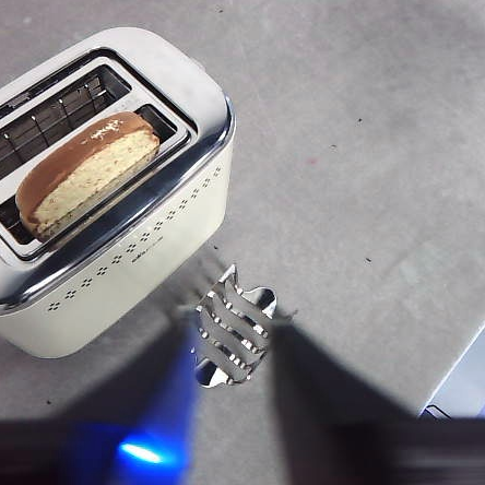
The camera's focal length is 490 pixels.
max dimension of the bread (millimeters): 102
